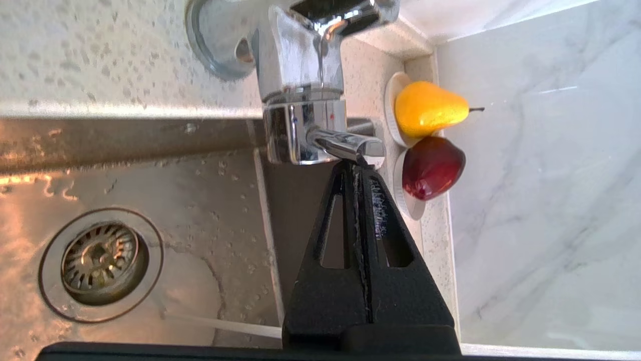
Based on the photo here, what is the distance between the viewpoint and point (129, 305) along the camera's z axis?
355 mm

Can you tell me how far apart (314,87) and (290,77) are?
15mm

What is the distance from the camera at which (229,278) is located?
469 millimetres

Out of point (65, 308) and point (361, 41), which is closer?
point (65, 308)

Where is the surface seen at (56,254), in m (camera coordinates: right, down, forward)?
(-0.257, 0.067, 0.312)

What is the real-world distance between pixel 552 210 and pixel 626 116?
0.462ft

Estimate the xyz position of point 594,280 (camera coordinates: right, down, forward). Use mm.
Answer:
(364, 127, 437)

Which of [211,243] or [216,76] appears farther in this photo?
[211,243]

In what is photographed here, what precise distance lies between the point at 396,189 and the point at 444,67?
0.684ft

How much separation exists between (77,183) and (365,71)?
355 mm

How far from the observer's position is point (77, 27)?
0.539 feet

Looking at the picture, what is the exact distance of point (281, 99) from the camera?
189 mm

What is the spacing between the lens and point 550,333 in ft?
1.549

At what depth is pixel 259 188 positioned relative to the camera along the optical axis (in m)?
0.536

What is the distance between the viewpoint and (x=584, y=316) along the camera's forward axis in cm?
44.7

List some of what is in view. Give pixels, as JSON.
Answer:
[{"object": "short tap lever", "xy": [351, 146]}]

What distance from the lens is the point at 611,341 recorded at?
43.6 cm
